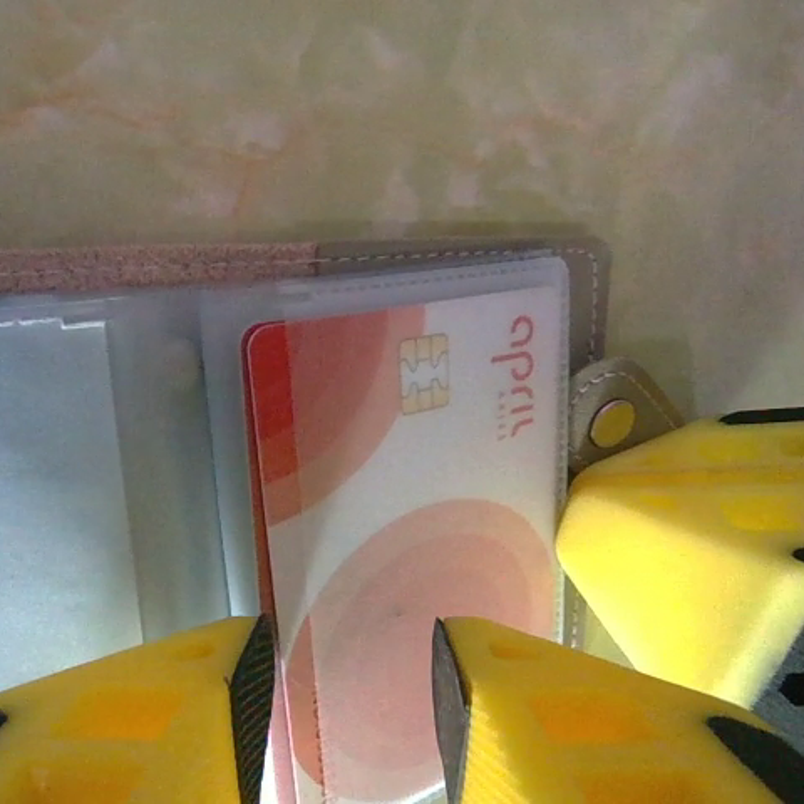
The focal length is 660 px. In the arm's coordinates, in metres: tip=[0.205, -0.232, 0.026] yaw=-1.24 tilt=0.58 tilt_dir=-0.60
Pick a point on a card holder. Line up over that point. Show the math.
Card holder: at (22, 515)
Spot straight below the gripper: (338, 593)
Offset right in the image ≈ -0.042 m
Offset up in the image ≈ 0.019 m
Image right, in the arm's axes = (cos(yaw), sin(yaw)) = (cos(-1.24), sin(-1.24)) = (0.325, -0.946)
Image up, in the arm's axes = (-sin(yaw), cos(yaw)) = (0.946, 0.325)
Move = offset right × image right + offset up × image up = -0.042 × (0.325, -0.946) + 0.019 × (0.946, 0.325) = (0.004, 0.046) m
New position = tip + move = (0.205, -0.232) + (0.004, 0.046) = (0.209, -0.186) m
Length of the move = √(0.004² + 0.046²) = 0.046 m
Already lined up (within 0.02 m)? 0.046 ≥ 0.02, so no
